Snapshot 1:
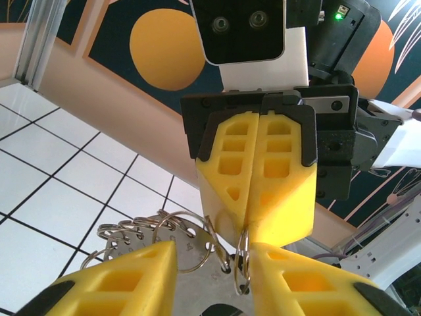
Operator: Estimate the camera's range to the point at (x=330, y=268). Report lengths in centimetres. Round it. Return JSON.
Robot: {"estimate_cm": 7}
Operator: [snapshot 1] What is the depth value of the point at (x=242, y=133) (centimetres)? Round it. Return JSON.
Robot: {"estimate_cm": 13}
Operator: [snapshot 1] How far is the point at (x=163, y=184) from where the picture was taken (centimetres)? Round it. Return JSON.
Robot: {"estimate_cm": 60}
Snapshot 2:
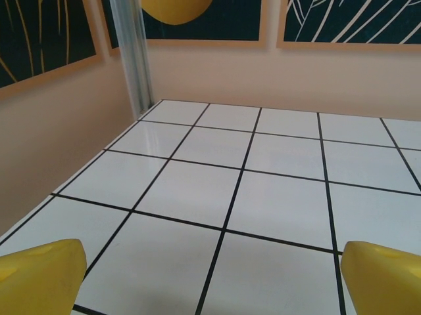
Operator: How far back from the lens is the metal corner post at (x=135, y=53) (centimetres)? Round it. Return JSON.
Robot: {"estimate_cm": 50}
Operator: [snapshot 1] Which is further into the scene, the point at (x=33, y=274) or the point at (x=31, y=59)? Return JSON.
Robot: {"estimate": "point at (x=31, y=59)"}
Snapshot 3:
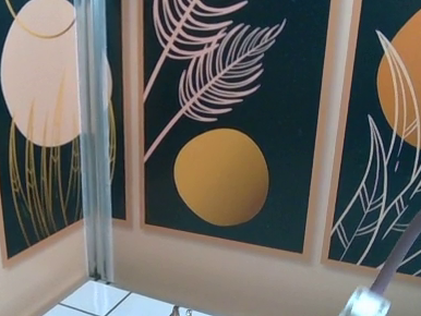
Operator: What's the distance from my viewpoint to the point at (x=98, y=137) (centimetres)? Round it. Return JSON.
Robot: {"estimate_cm": 83}
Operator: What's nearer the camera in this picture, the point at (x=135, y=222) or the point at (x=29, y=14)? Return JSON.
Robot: {"estimate": "point at (x=29, y=14)"}
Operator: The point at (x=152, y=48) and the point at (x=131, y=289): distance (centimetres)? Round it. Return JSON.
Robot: {"estimate_cm": 49}
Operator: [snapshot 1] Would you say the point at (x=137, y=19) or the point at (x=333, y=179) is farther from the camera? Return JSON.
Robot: {"estimate": "point at (x=137, y=19)"}
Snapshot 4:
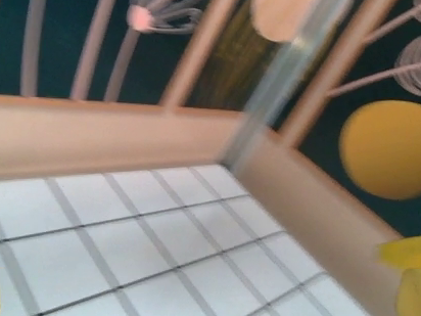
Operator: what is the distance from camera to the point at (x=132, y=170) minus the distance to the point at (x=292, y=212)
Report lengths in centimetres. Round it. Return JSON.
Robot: {"estimate_cm": -16}
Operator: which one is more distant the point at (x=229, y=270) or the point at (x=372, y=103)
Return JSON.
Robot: {"estimate": "point at (x=372, y=103)"}
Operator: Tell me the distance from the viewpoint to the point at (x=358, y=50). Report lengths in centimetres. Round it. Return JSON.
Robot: {"estimate_cm": 76}
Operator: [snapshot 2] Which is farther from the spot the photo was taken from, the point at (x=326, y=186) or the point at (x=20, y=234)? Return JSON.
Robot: {"estimate": "point at (x=326, y=186)"}
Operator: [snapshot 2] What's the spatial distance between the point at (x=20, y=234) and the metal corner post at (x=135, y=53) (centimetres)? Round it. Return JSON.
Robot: {"estimate_cm": 37}
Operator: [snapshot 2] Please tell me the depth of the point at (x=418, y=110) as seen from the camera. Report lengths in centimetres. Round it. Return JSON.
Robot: {"estimate_cm": 43}
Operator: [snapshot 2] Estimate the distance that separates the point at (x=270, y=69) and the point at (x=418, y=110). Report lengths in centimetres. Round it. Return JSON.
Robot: {"estimate_cm": 26}
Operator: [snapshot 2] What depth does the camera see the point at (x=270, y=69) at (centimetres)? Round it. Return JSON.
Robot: {"estimate_cm": 47}
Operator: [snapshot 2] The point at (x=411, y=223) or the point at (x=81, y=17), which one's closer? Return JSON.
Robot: {"estimate": "point at (x=411, y=223)"}
